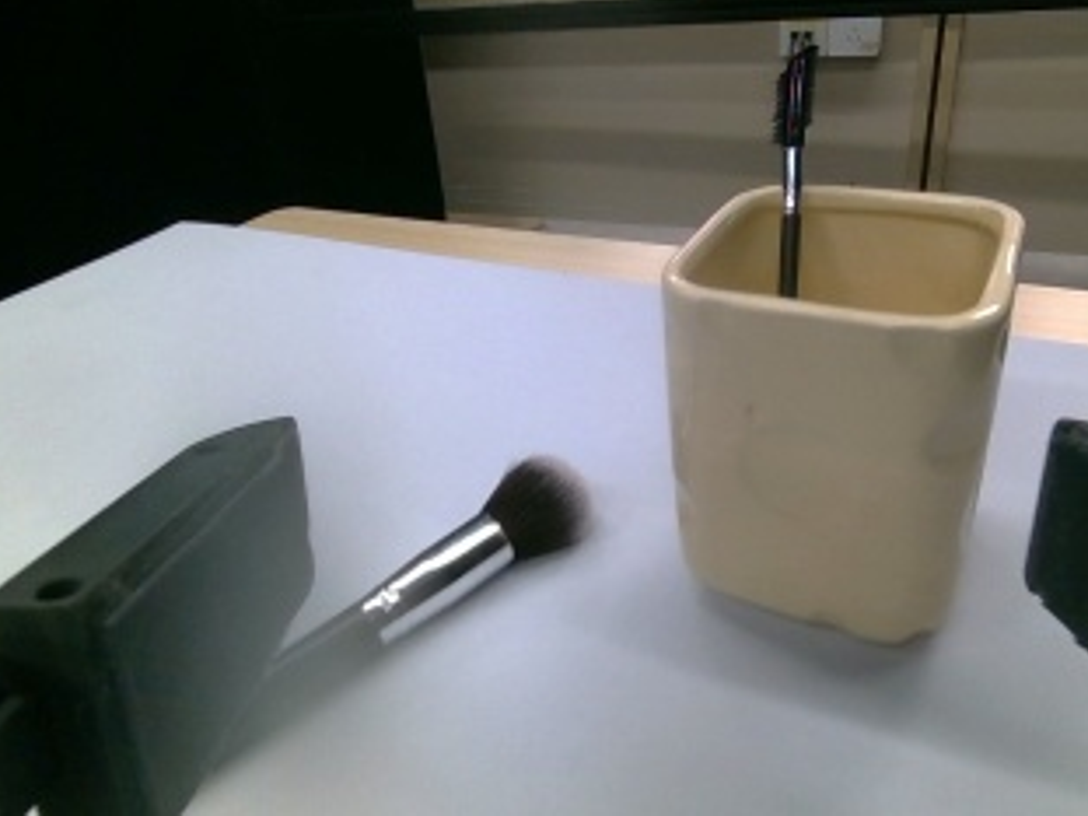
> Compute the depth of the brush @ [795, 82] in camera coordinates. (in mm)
231 millimetres
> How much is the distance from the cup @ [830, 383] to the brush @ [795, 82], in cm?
10.8 centimetres
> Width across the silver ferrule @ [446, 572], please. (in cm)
1.8 centimetres
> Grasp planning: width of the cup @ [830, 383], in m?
0.078 metres
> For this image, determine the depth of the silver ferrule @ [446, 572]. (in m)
0.248 metres
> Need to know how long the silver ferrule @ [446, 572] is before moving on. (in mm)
48 millimetres
